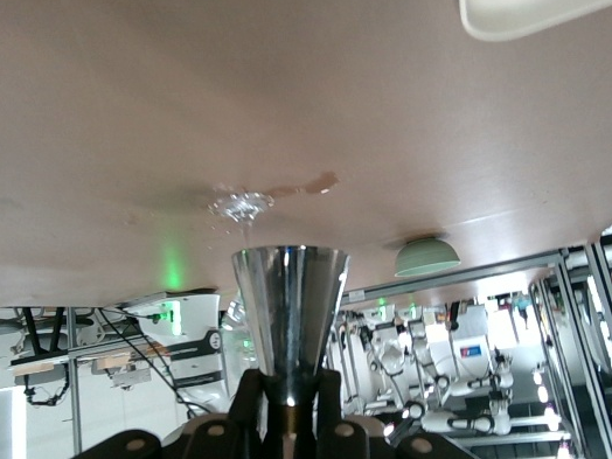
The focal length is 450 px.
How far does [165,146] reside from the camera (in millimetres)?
343

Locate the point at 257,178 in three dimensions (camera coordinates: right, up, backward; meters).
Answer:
(-0.046, 0.048, -0.433)

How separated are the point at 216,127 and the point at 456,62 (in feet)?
0.55

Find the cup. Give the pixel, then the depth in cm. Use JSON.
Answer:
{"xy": [290, 308], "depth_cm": 13.8}

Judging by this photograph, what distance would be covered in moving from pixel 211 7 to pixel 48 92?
0.369 feet

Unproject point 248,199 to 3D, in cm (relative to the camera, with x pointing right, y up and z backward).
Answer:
(-6.2, 3.2, -48.8)

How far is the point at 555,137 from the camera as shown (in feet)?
1.49

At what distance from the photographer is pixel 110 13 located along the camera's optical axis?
20.9 cm

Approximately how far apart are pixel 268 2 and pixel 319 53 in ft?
0.17

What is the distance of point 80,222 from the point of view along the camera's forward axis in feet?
1.55

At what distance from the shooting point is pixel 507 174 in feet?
1.83

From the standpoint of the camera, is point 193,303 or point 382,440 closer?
point 382,440

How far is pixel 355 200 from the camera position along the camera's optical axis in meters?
0.56

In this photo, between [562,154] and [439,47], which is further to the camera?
[562,154]

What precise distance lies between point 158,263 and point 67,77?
496mm

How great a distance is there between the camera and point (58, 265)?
628 millimetres

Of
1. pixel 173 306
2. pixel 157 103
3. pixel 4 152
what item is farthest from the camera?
pixel 173 306

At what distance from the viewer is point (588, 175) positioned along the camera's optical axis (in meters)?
0.62

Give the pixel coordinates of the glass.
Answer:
[243, 204]
